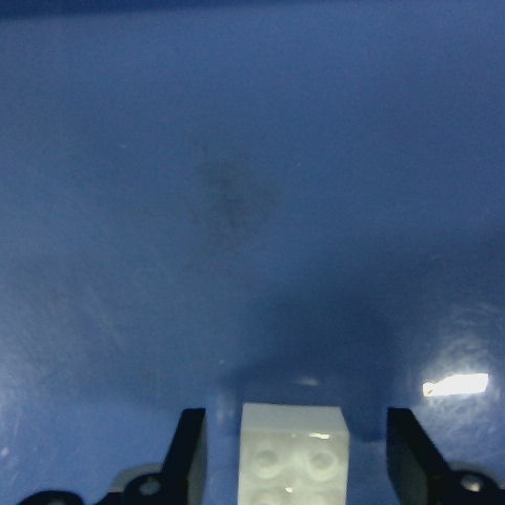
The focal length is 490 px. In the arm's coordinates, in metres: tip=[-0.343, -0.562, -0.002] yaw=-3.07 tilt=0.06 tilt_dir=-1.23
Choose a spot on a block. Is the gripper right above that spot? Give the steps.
Block: at (294, 455)
Going straight down, the gripper lands at: (300, 429)
Gap right in the image: about -0.003 m
Gap up in the image: about -0.001 m
Image right, in the arm's axes = (cos(yaw), sin(yaw)) = (cos(-3.07), sin(-3.07)) = (-0.997, -0.072)
Image up, in the arm's axes = (-sin(yaw), cos(yaw)) = (0.072, -0.997)
Move = gap right * image right + gap up * image up = -0.003 * (-0.997, -0.072) + (-0.001) * (0.072, -0.997) = (0.003, 0.001) m
New position = tip + move = (-0.343, -0.562) + (0.003, 0.001) = (-0.340, -0.561) m
Length of the move = sqrt(0.003^2 + 0.001^2) = 0.003 m
Lined up (within 0.02 m)? 0.003 < 0.02, so yes
